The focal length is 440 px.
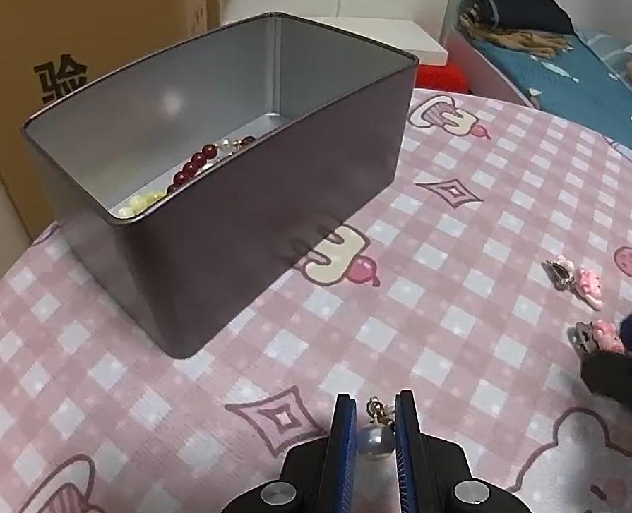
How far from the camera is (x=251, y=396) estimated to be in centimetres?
14.3

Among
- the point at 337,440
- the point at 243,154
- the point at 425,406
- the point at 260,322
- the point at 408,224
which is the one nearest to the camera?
the point at 337,440

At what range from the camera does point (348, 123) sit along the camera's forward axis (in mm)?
156

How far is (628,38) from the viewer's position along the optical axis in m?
1.36

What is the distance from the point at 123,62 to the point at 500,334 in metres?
0.73

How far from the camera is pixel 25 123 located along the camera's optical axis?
137 mm

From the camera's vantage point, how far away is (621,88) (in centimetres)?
112.1

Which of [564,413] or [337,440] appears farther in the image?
[564,413]

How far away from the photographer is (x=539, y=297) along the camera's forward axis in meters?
0.18

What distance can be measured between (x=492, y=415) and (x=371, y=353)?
50 millimetres

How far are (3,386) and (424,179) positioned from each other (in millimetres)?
222

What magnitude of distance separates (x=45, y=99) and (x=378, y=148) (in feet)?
2.43

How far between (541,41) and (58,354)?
56.99 inches

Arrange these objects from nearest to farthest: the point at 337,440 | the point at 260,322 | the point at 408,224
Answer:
the point at 337,440 → the point at 260,322 → the point at 408,224

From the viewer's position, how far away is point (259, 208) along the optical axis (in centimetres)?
14.2

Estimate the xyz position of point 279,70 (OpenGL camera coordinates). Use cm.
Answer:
(-2.3, 10.7, -23.4)

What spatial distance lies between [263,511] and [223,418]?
7.1cm

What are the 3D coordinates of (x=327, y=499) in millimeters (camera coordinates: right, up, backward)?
(1, -46, -75)

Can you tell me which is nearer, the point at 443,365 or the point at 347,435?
the point at 347,435

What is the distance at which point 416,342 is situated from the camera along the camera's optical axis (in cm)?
15.9

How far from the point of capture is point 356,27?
1.23 m

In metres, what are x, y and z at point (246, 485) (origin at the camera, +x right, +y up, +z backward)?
(-0.024, -0.071, -0.123)
